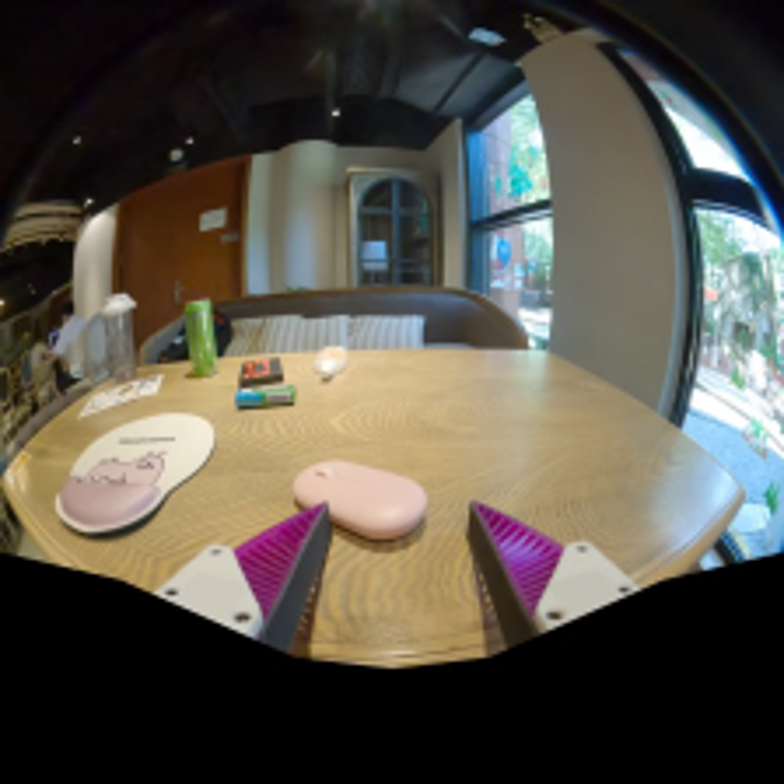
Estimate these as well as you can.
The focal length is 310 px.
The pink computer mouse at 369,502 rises 0.03 metres from the work surface.
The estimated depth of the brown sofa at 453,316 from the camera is 1.50 metres.
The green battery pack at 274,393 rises 0.02 metres from the work surface.
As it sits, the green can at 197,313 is 0.14 metres tall.
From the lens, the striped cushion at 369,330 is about 1.38 metres away.
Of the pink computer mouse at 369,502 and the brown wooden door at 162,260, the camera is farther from the brown wooden door.
